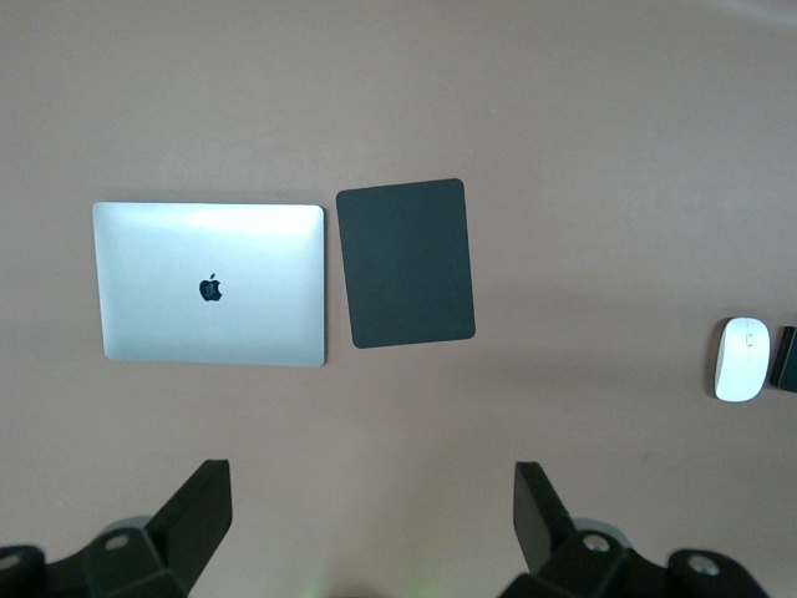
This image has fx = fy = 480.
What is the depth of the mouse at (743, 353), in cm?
63.4
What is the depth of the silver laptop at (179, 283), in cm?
64.2
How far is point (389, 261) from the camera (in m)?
0.626
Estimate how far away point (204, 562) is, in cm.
13.3
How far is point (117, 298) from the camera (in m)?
0.637
